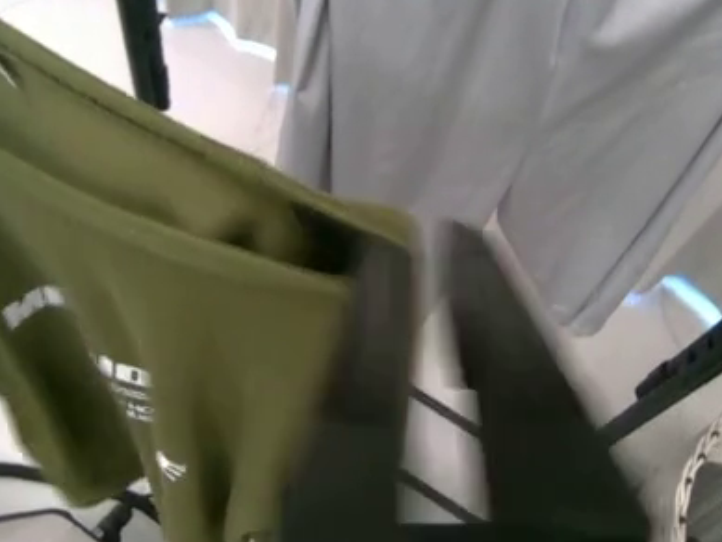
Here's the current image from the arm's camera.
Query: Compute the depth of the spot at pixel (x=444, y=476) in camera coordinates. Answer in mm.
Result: Approx. 1019 mm
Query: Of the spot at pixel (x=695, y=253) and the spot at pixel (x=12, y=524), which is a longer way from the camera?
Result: The spot at pixel (x=695, y=253)
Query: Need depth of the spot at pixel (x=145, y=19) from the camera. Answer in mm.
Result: Approx. 694 mm
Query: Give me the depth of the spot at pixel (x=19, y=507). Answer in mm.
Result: Approx. 919 mm
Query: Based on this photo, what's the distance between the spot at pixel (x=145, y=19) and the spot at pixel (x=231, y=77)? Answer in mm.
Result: Approx. 874 mm
